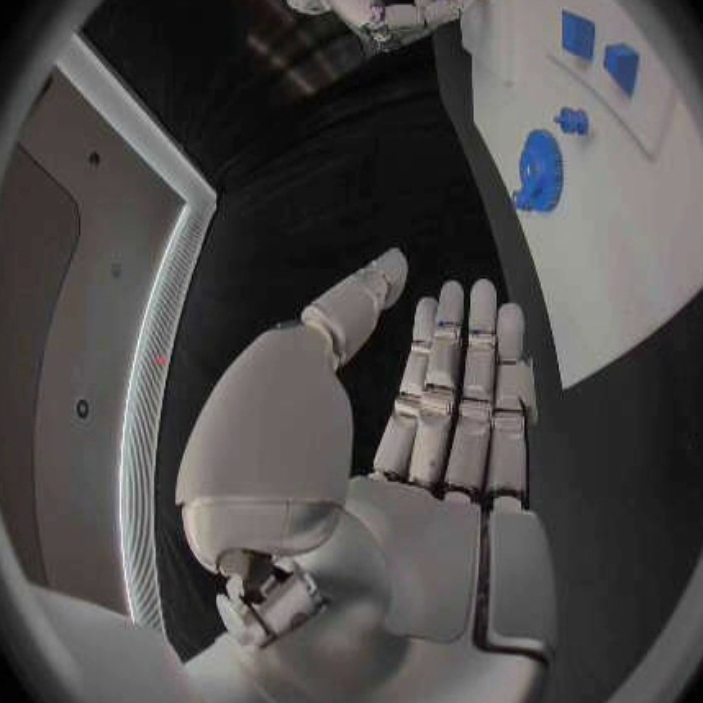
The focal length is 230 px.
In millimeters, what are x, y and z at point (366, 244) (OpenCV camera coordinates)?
(42, -254, 642)

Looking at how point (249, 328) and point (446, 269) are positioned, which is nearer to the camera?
point (446, 269)

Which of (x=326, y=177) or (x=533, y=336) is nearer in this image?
(x=533, y=336)

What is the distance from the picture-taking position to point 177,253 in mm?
1069

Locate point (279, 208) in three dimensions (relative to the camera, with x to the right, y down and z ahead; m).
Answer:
(-0.304, -0.473, 0.842)

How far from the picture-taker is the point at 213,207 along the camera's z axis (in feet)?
3.690

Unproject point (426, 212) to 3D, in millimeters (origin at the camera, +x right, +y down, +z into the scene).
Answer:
(213, -320, 575)

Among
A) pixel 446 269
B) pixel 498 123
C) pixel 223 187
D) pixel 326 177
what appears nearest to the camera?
pixel 498 123

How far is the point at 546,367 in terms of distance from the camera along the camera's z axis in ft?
0.633

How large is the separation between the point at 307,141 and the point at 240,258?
524 millimetres

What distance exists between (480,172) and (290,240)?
0.658m

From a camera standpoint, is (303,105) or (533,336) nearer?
(533,336)

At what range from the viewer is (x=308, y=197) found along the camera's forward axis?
0.777m

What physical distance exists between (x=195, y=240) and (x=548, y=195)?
154.9 centimetres

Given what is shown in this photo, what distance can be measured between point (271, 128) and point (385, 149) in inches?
22.09

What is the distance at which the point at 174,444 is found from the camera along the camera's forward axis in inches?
40.39

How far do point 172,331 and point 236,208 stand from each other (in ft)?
2.345

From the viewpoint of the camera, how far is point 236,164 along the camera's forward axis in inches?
37.63

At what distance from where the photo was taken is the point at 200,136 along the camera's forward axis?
2.651ft

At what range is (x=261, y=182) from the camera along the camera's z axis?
944 mm

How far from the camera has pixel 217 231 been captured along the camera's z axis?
41.84 inches

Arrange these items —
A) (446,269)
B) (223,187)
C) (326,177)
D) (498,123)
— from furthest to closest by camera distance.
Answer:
1. (223,187)
2. (326,177)
3. (446,269)
4. (498,123)

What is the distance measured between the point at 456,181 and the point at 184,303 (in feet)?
4.747
